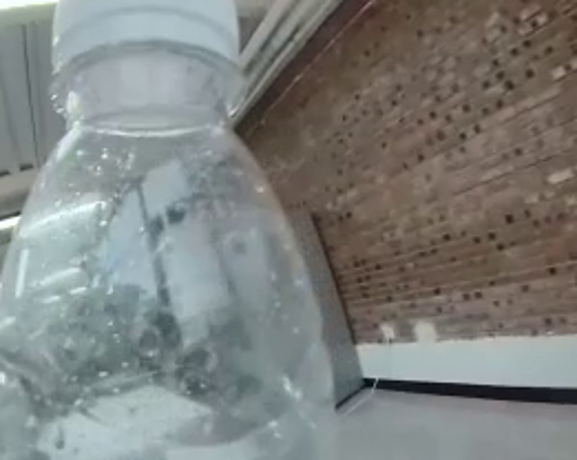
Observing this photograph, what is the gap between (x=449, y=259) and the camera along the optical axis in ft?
6.54

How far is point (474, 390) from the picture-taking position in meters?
1.88

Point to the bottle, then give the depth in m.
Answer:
(153, 354), 0.052 m

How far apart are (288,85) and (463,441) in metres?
2.50

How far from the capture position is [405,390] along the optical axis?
2.26 m

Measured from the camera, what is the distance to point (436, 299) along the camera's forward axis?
2.08m

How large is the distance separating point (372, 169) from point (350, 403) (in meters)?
1.59

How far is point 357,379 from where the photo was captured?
2470 millimetres

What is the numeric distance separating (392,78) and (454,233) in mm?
919

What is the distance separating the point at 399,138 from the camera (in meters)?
2.10

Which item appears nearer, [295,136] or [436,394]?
[436,394]

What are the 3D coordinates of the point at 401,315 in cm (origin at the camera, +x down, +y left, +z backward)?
(53.3, -76.6, -227.7)

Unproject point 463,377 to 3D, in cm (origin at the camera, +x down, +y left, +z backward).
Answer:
(81.5, -111.3, -195.7)

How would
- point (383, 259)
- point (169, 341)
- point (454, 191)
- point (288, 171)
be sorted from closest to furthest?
point (169, 341) < point (454, 191) < point (383, 259) < point (288, 171)

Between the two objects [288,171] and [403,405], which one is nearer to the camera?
[403,405]

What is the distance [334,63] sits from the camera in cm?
228.3

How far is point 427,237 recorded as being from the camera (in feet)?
6.82

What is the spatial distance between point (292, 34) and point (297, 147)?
2.654ft
